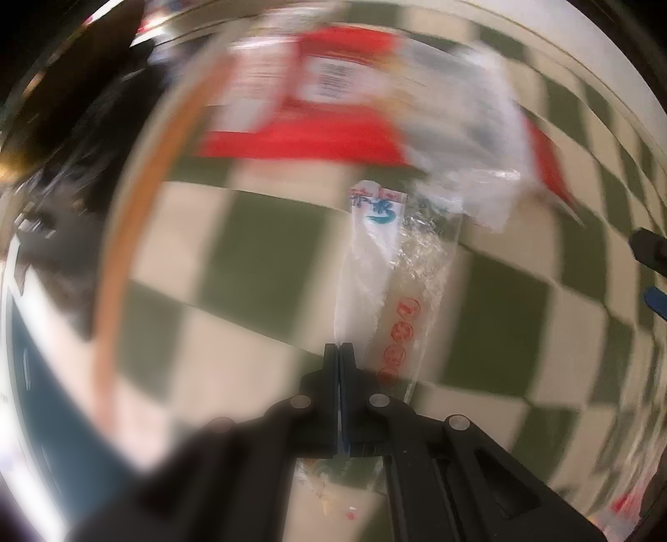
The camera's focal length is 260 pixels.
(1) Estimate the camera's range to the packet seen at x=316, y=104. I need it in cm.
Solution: 16.3 cm
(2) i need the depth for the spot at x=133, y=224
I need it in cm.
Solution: 17.3 cm
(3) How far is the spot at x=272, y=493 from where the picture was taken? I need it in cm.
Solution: 4.2 cm
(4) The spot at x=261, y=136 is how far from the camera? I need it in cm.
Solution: 16.2 cm
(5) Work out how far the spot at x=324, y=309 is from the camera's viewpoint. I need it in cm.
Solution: 15.2 cm
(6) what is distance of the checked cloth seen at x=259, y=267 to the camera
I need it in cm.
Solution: 15.7 cm
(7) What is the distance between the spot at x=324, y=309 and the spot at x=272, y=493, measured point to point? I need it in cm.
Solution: 11.5 cm
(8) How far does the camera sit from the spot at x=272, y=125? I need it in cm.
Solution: 16.3 cm
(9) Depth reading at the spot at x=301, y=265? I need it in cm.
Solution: 15.5 cm
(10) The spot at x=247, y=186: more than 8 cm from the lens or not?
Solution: yep
